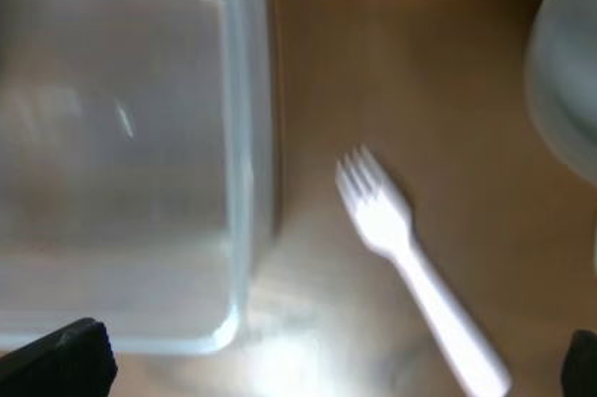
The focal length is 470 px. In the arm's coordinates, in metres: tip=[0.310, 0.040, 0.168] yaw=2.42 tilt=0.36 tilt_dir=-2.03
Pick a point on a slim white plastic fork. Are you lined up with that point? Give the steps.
Slim white plastic fork: at (374, 202)
Spot straight below the gripper: (361, 228)
Offset right in the picture ≈ 0.007 m
Offset up in the picture ≈ 0.014 m
Picture right, in the arm's axes = (cos(yaw), sin(yaw)) = (cos(2.42), sin(2.42)) = (-0.751, 0.661)
Picture up, in the arm's axes = (-sin(yaw), cos(yaw)) = (-0.661, -0.751)
Move = offset right × picture right + offset up × picture up = 0.007 × (-0.751, 0.661) + 0.014 × (-0.661, -0.751) = (-0.015, -0.006) m
New position = tip + move = (0.310, 0.040) + (-0.015, -0.006) = (0.295, 0.034) m
Length of the move = √((-0.015)² + (-0.006)²) = 0.016 m
Lined up (within 0.02 m)? 0.016 < 0.02, so yes
